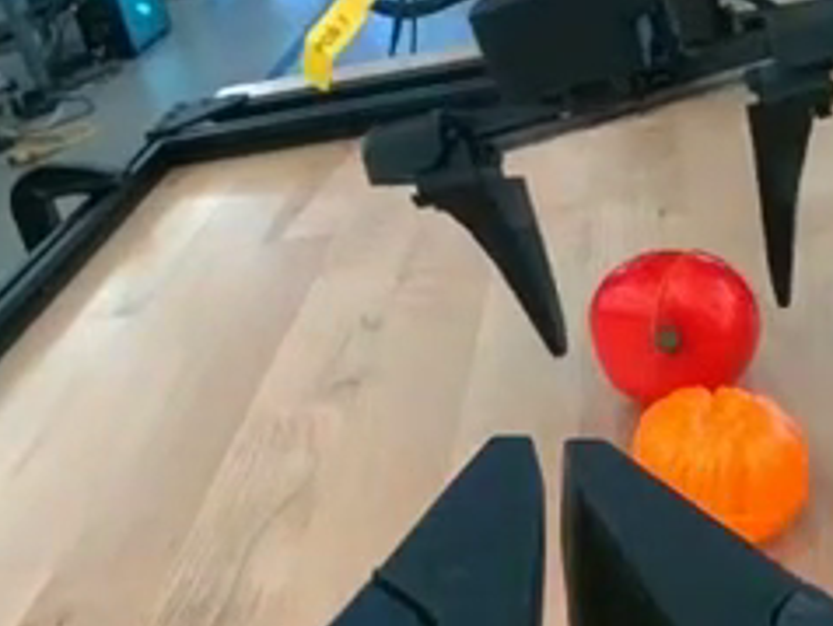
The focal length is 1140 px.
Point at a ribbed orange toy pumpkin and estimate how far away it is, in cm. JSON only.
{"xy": [719, 445], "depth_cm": 33.0}
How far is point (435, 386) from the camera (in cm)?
46.9
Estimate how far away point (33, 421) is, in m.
0.516
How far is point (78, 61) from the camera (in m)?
4.481
